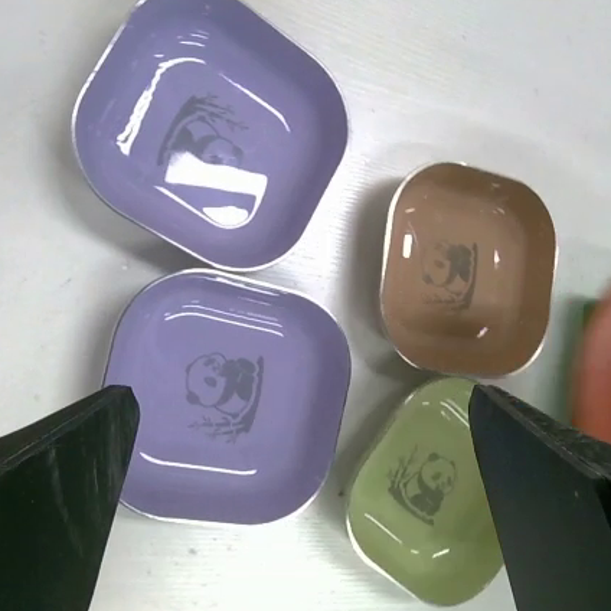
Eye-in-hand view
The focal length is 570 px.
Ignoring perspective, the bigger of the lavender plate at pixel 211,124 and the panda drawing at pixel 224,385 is the lavender plate.
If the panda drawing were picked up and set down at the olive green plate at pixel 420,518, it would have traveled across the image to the right.
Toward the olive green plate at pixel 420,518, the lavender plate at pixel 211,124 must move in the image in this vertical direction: down.
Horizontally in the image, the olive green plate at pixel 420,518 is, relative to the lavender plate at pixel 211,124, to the right.
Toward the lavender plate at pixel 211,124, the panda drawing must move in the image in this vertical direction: up.
